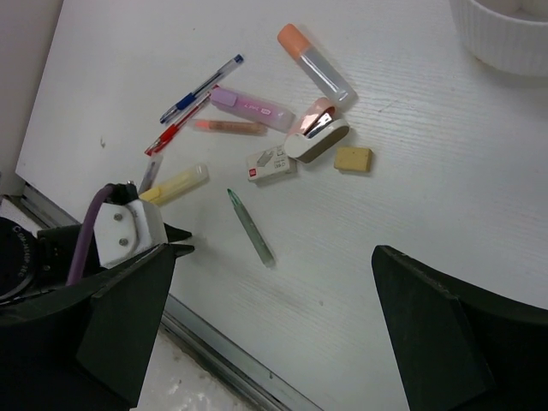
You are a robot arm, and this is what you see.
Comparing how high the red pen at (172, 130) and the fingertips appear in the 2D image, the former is higher.
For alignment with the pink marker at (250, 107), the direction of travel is left.
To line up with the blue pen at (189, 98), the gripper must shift left.
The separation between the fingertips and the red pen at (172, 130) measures 36.1 centimetres.
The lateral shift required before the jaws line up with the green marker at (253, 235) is 2.0 centimetres to the left.
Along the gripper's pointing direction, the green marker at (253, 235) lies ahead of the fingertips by 13.9 centimetres.
